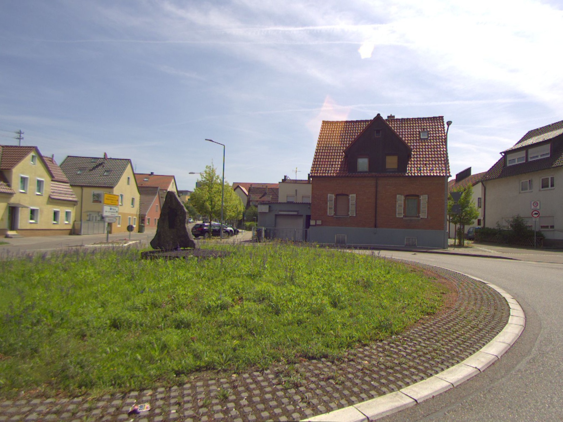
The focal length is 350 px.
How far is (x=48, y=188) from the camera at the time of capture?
1322 inches

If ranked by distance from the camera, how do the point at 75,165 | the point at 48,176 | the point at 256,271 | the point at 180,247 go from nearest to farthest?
1. the point at 256,271
2. the point at 180,247
3. the point at 48,176
4. the point at 75,165

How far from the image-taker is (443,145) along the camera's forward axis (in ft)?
72.6

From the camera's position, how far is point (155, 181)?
6787cm

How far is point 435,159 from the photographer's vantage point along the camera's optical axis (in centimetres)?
2353

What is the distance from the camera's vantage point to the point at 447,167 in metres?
22.7

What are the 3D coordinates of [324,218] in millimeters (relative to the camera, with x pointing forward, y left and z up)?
(24962, -3152, -522)

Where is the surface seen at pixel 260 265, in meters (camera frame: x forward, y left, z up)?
(7.30, 0.42, -1.10)

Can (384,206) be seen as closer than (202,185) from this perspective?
Yes

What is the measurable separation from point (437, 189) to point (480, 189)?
1595 cm

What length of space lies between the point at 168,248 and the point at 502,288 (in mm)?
7744

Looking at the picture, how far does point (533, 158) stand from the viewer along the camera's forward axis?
1147 inches

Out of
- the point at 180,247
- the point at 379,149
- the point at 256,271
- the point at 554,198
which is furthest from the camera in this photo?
the point at 554,198

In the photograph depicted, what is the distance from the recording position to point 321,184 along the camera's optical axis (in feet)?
82.4

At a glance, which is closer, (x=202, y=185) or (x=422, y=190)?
(x=422, y=190)

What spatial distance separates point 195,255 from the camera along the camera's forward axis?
8.24 m

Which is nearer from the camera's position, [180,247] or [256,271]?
[256,271]

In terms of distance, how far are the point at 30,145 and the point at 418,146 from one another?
32319 mm

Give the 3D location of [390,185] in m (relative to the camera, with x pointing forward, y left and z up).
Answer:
(23.66, -7.55, 1.71)

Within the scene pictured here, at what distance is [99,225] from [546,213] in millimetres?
43964

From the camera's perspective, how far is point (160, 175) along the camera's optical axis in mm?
70361

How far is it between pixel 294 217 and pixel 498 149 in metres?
22.2

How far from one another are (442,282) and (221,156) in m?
25.4
